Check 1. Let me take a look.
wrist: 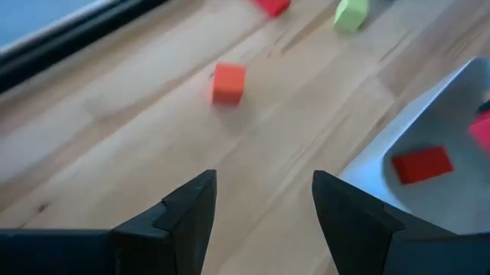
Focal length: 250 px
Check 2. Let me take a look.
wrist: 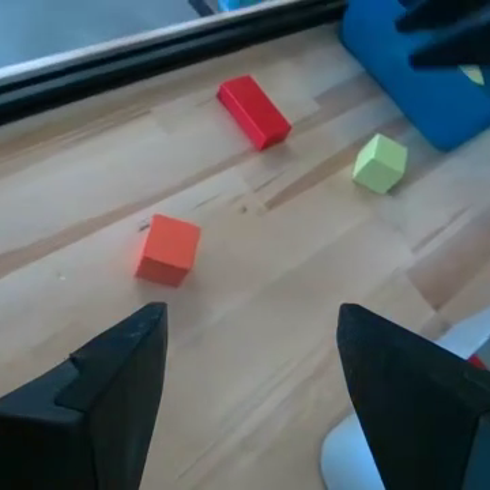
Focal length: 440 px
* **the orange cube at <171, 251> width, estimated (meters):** 0.030
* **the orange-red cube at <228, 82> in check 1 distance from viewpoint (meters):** 0.240
